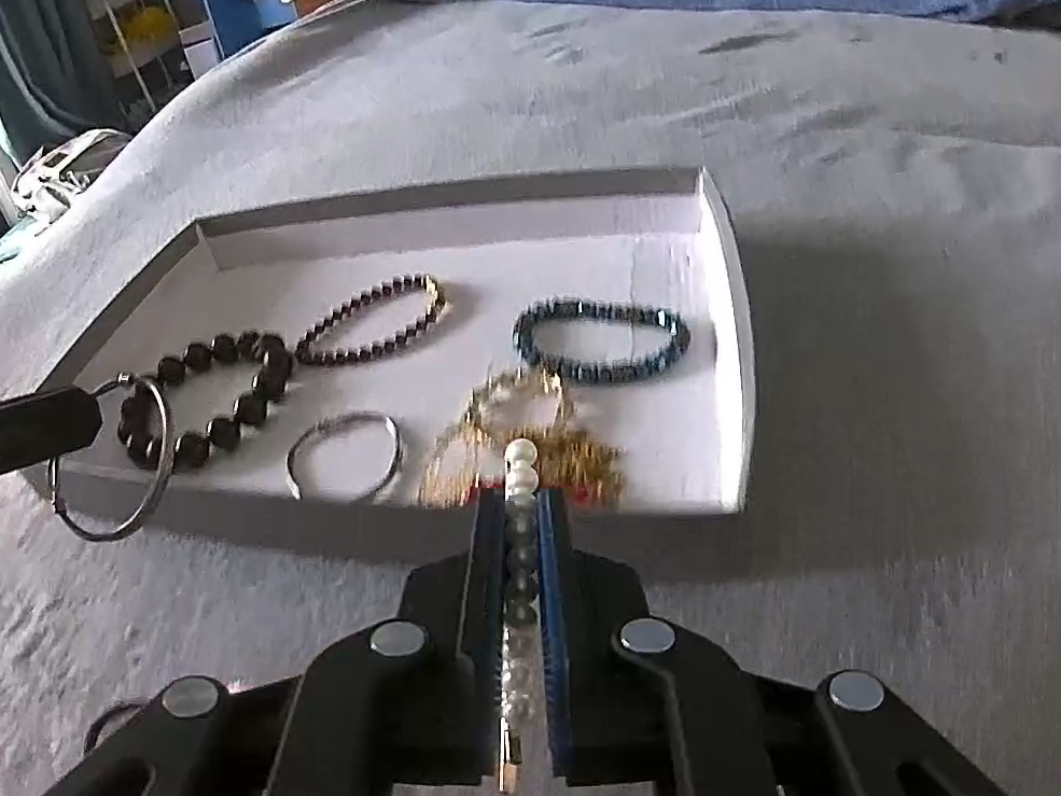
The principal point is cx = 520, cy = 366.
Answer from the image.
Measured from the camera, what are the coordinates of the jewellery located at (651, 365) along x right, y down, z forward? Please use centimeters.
(5.1, 0.6, 24.1)
